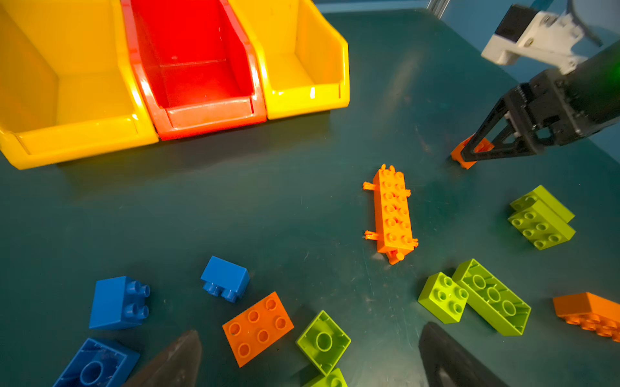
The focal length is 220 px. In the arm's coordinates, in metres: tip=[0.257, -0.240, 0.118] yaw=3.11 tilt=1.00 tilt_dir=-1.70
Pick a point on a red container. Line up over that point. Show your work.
Red container: pixel (192, 57)
Spot straight below the gripper: (285, 340)
Gap right in the picture: about -0.154 m
Gap up in the picture: about 0.341 m
Picture right, in the arm's axes = (cos(yaw), sin(yaw)) = (cos(3.11), sin(3.11)) = (-1.000, 0.032)
Picture up, in the arm's axes = (-sin(yaw), cos(yaw)) = (-0.032, -1.000)
Move = gap right * picture right + gap up * picture up = -0.154 * (-1.000, 0.032) + 0.341 * (-0.032, -1.000) = (0.143, -0.346) m
Target = tip + move = (0.257, -0.240) + (0.143, -0.346) = (0.400, -0.586) m
Distance to move = sqrt(0.143^2 + (-0.346)^2) = 0.374 m
Already lined up (within 0.02 m)? 0.374 >= 0.02, so no
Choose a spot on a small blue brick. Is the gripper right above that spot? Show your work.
Small blue brick: pixel (119, 311)
Spot straight below the gripper: (285, 340)
Gap right in the picture: about -0.121 m
Gap up in the picture: about 0.016 m
Picture right, in the arm's axes = (cos(yaw), sin(yaw)) = (cos(3.11), sin(3.11)) = (-1.000, 0.032)
Picture up, in the arm's axes = (-sin(yaw), cos(yaw)) = (-0.032, -1.000)
Move = gap right * picture right + gap up * picture up = -0.121 * (-1.000, 0.032) + 0.016 * (-0.032, -1.000) = (0.120, -0.020) m
Target = tip + move = (0.257, -0.240) + (0.120, -0.020) = (0.377, -0.260) m
Distance to move = sqrt(0.120^2 + (-0.020)^2) = 0.122 m
Lined up (within 0.02 m)? 0.122 >= 0.02, so no
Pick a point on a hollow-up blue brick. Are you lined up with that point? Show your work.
Hollow-up blue brick: pixel (102, 364)
Spot straight below the gripper: (285, 340)
Gap right in the picture: about -0.126 m
Gap up in the picture: about -0.014 m
Picture right, in the arm's axes = (cos(yaw), sin(yaw)) = (cos(3.11), sin(3.11)) = (-1.000, 0.032)
Picture up, in the arm's axes = (-sin(yaw), cos(yaw)) = (-0.032, -1.000)
Move = gap right * picture right + gap up * picture up = -0.126 * (-1.000, 0.032) + (-0.014) * (-0.032, -1.000) = (0.126, 0.010) m
Target = tip + move = (0.257, -0.240) + (0.126, 0.010) = (0.383, -0.230) m
Distance to move = sqrt(0.126^2 + 0.010^2) = 0.126 m
Lined up (within 0.02 m)? 0.126 >= 0.02, so no
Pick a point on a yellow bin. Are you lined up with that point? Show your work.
Yellow bin: pixel (302, 49)
Spot straight below the gripper: (285, 340)
Gap right in the picture: about 0.008 m
Gap up in the picture: about 0.379 m
Picture right, in the arm's axes = (cos(yaw), sin(yaw)) = (cos(3.11), sin(3.11)) = (-1.000, 0.032)
Picture up, in the arm's axes = (-sin(yaw), cos(yaw)) = (-0.032, -1.000)
Move = gap right * picture right + gap up * picture up = 0.008 * (-1.000, 0.032) + 0.379 * (-0.032, -1.000) = (-0.020, -0.379) m
Target = tip + move = (0.257, -0.240) + (-0.020, -0.379) = (0.237, -0.619) m
Distance to move = sqrt((-0.020)^2 + (-0.379)^2) = 0.380 m
Lined up (within 0.02 m)? 0.380 >= 0.02, so no
